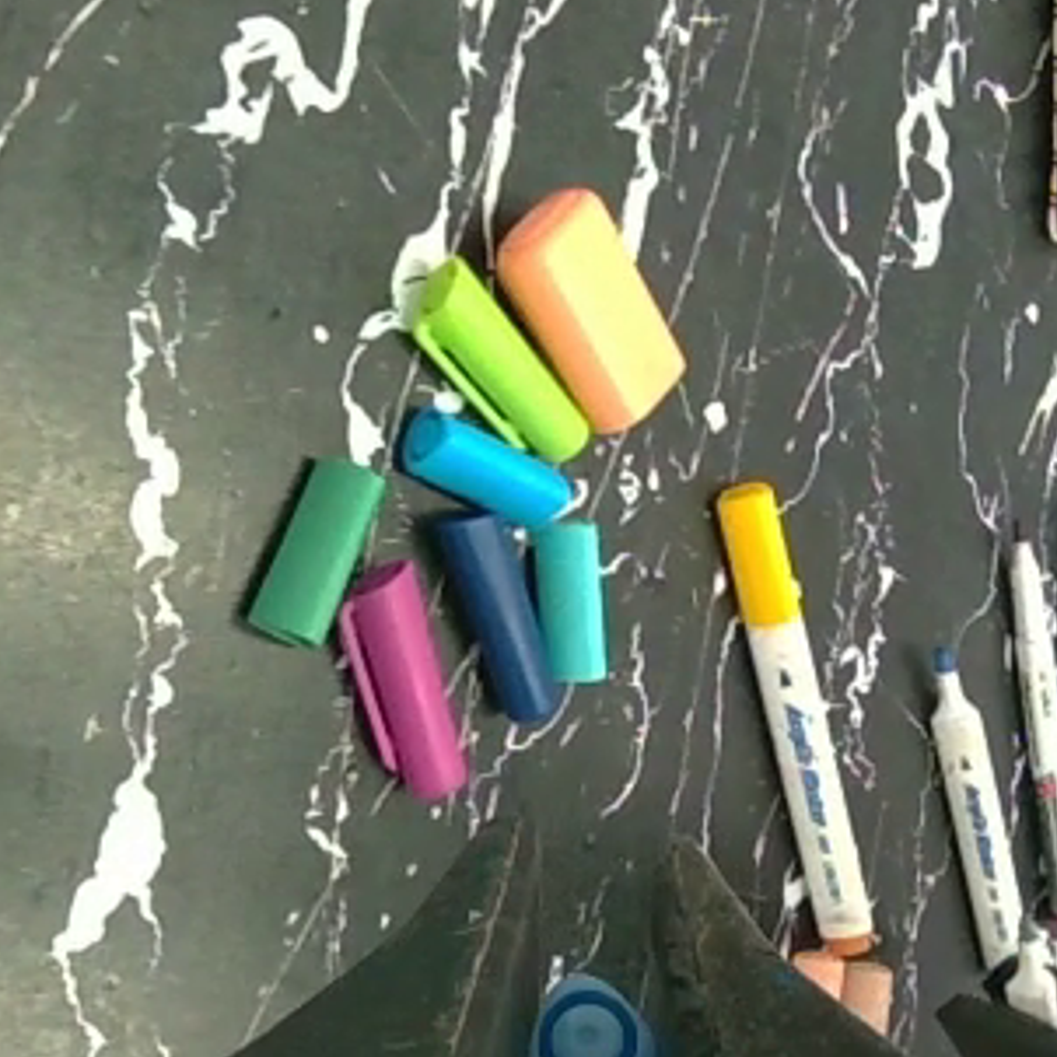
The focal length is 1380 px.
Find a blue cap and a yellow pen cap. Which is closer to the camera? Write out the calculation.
Blue cap: at (446, 453), depth ≈ 23.5 cm
Yellow pen cap: at (750, 523), depth ≈ 29.5 cm
Compare the depths: 23.5 < 29.5
Answer: blue cap
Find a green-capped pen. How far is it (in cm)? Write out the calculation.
Location: (463, 323)
Edges: (427, 282), (566, 461)
Apparent size = √((566 - 427)² + (461 - 282)²) = 227 px
Physical size ≈ 4.1 cm
Distance from the camera = focal length × physical size / apparent size = 1380 × 4.1 / 227 = 24.9 cm
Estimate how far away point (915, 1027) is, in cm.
38.3
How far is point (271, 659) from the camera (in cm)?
22.6
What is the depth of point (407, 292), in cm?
23.6
